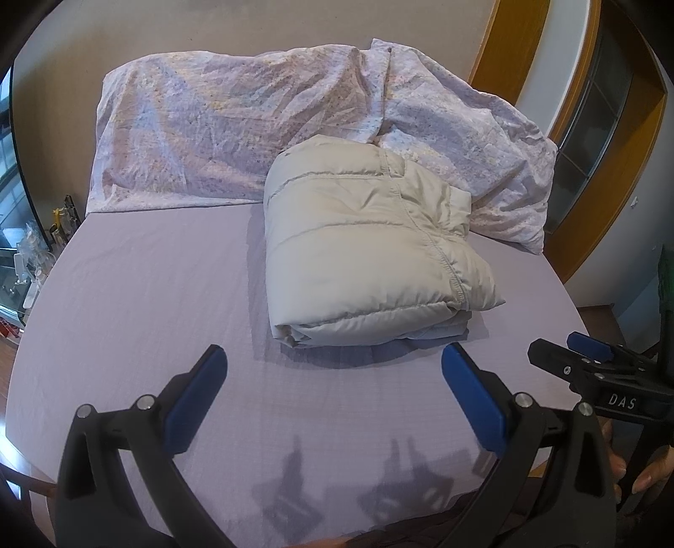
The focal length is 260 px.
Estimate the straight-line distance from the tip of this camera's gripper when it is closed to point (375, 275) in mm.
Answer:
106

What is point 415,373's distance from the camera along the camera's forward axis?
0.274m

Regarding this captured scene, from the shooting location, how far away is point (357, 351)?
28.1 centimetres

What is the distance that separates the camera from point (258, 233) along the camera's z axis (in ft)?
1.243

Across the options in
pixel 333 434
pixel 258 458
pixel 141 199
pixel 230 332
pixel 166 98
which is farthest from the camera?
pixel 141 199

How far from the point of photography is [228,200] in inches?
16.07

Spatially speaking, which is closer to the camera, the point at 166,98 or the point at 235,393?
the point at 235,393

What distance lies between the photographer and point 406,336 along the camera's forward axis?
0.908 feet

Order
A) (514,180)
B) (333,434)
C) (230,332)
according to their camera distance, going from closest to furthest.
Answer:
(333,434) → (230,332) → (514,180)

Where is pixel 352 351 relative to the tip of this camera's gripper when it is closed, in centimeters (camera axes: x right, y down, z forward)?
(1.9, 5.0, 14.9)

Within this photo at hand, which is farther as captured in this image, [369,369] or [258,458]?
[369,369]

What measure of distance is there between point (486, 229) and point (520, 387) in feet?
1.241

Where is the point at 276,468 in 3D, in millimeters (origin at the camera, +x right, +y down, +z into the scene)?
(-53, 174, 180)

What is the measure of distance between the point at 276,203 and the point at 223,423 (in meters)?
0.243

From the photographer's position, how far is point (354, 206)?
26.7cm

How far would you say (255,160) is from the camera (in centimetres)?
38.4

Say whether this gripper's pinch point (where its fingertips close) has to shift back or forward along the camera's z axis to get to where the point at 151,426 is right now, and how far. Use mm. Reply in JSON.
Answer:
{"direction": "back", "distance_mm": 80}

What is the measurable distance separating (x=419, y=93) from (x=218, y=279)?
0.473m

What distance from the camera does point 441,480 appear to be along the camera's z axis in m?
0.188

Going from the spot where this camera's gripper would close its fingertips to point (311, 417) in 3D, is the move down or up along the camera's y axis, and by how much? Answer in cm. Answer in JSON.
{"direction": "down", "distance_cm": 10.2}

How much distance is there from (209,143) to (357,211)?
0.290 meters

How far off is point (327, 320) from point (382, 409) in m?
0.116

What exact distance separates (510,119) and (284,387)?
672 millimetres

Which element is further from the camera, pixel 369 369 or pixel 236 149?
pixel 236 149

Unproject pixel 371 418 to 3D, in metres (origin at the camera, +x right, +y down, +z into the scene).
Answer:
(0.036, 0.145, 0.230)

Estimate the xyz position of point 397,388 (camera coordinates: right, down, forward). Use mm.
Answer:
(68, 124, 258)

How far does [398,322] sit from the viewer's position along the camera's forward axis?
23.0 cm
